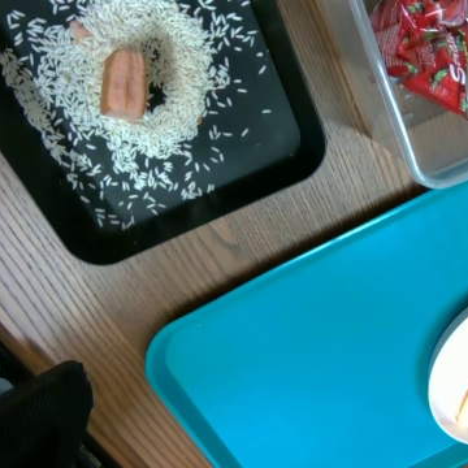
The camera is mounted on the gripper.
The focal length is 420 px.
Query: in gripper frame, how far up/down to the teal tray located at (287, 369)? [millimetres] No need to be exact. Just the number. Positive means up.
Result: -206
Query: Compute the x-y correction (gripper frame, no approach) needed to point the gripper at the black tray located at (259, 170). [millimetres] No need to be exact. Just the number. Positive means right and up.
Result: -24, -23
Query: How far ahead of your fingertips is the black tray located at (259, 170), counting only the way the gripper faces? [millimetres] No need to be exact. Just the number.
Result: 233
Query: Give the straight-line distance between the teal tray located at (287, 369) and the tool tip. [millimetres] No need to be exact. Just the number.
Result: 301
